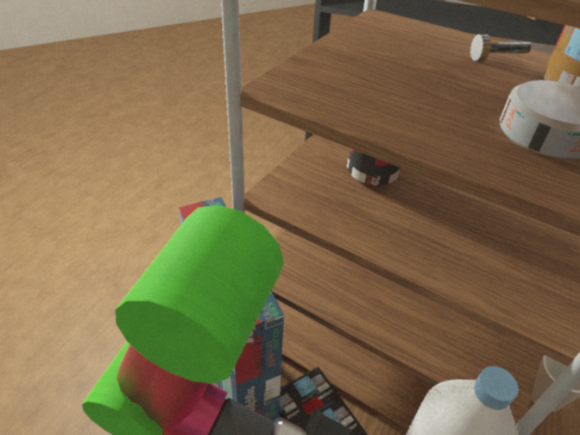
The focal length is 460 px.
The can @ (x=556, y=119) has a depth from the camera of 37.6 cm.
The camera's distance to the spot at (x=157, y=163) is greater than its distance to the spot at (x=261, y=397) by 159.0 cm.
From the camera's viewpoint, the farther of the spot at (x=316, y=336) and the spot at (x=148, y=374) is the spot at (x=316, y=336).
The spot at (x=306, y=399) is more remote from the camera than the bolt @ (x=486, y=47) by 9.8 cm.
